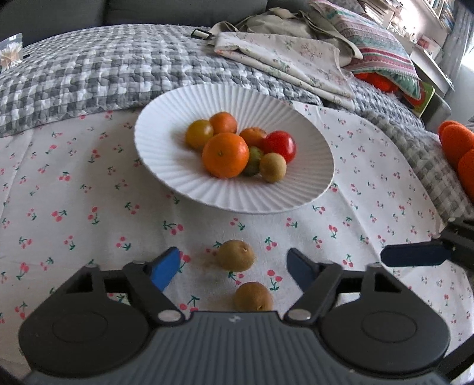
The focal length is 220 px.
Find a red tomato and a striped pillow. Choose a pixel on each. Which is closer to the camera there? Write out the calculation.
Red tomato: pixel (278, 142), depth ≈ 21.6 cm
Striped pillow: pixel (385, 58), depth ≈ 42.0 cm
Depths: 21.6 < 42.0
Answer: red tomato
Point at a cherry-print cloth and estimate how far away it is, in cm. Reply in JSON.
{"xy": [79, 197], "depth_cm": 17.5}
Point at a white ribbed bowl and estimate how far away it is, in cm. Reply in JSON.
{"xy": [162, 125], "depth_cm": 21.8}
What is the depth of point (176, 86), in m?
0.28
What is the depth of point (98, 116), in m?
0.24
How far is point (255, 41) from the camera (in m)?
0.43
